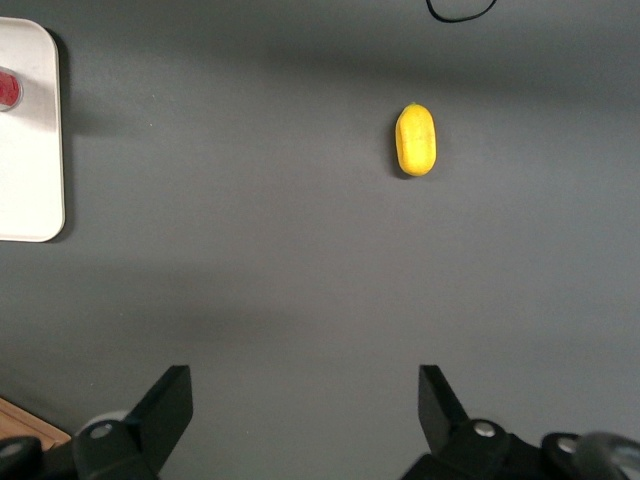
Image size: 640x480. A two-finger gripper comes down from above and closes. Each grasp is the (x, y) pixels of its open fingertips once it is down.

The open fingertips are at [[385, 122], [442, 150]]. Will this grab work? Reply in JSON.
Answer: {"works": true}

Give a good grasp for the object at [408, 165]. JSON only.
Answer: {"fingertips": [[386, 143], [437, 139]]}

